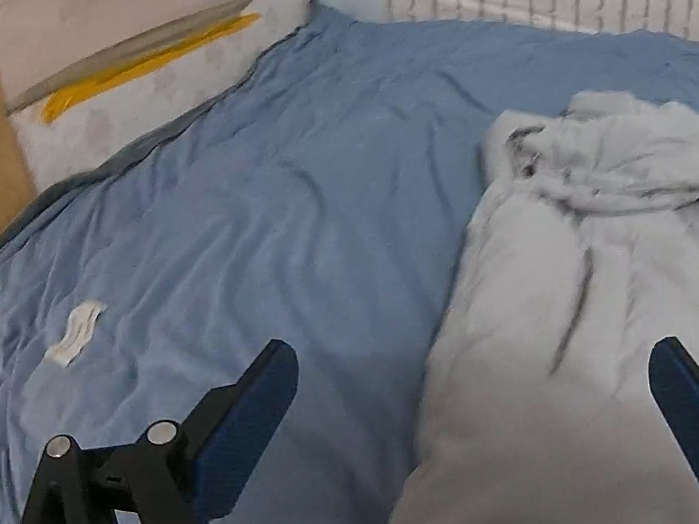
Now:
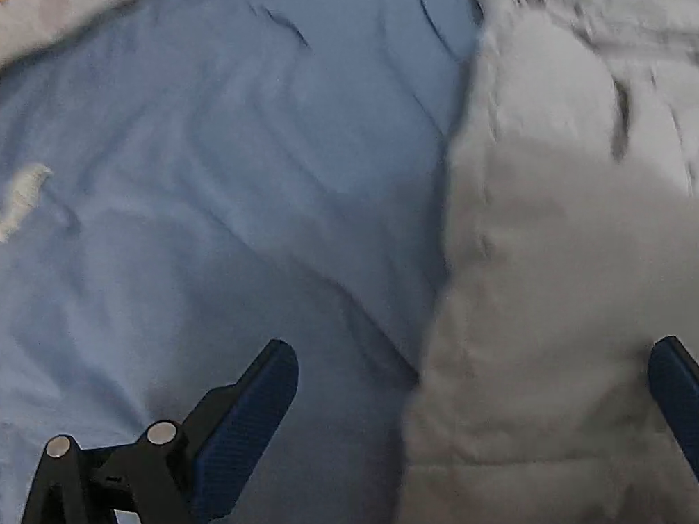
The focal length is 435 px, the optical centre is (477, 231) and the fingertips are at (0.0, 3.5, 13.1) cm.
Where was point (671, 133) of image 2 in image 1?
[617, 330]
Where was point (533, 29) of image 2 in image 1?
[516, 213]
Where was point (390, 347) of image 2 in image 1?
[376, 505]
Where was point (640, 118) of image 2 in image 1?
[592, 314]
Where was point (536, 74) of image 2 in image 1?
[508, 273]
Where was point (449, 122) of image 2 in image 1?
[441, 305]
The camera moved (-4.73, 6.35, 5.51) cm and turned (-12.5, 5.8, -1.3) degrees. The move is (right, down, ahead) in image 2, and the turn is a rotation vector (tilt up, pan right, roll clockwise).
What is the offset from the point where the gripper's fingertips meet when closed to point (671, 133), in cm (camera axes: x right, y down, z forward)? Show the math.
Same point in image 1: (617, 330)
Lens distortion: too large to triangulate
Depth by eye ≈ 23.6 cm
Right of the camera ≈ 11.5 cm
Down from the camera ≈ -5.8 cm
Offset = (right, down, depth) - fingertips = (11.5, -5.8, 23.6) - (0.0, 3.5, 13.1) = (11.5, -9.3, 10.5) cm
Would the fingertips close on that exact spot? no
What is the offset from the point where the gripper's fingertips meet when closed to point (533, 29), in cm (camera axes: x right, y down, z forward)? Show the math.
Same point in image 1: (516, 213)
Lens distortion: too large to triangulate
Depth by eye ≈ 29.7 cm
Right of the camera ≈ 4.2 cm
Down from the camera ≈ -15.1 cm
Offset = (right, down, depth) - fingertips = (4.2, -15.1, 29.7) - (0.0, 3.5, 13.1) = (4.2, -18.6, 16.6) cm
Would the fingertips close on that exact spot? no
